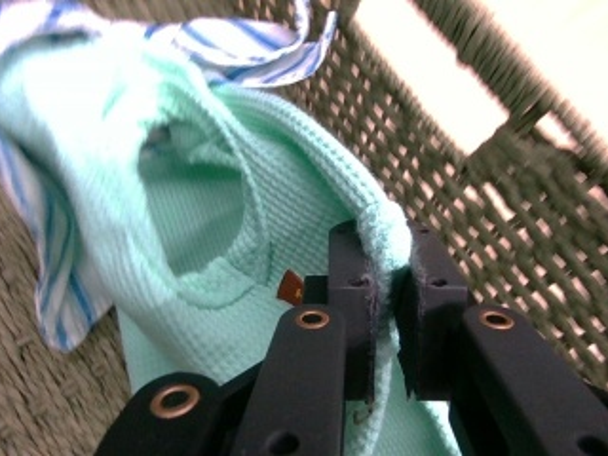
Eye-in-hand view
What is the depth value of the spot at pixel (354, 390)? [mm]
Roughly 80 millimeters

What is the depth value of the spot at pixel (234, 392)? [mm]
Roughly 64 millimeters

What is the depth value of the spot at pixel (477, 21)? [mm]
Roughly 131 millimeters

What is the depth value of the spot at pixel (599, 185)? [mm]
Roughly 124 millimeters

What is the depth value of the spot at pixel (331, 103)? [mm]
Roughly 219 millimeters

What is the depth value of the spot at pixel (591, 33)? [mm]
Roughly 387 millimeters

